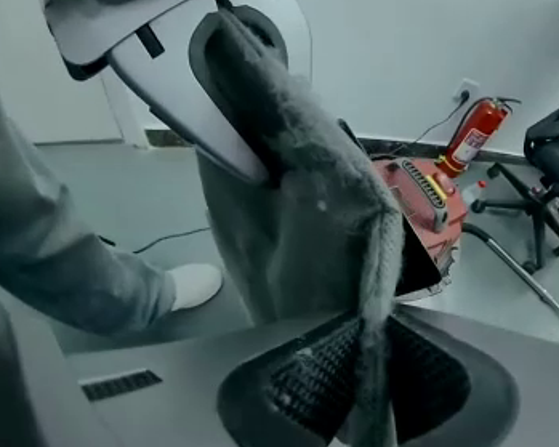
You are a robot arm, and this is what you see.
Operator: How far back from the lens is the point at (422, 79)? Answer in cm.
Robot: 69.8 cm
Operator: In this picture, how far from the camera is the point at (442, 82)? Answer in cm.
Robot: 68.8 cm
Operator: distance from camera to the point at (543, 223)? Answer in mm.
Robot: 707 mm
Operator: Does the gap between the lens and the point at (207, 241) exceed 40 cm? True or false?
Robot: true
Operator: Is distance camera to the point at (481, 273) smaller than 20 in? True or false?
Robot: false
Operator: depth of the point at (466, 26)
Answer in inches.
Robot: 19.0 in
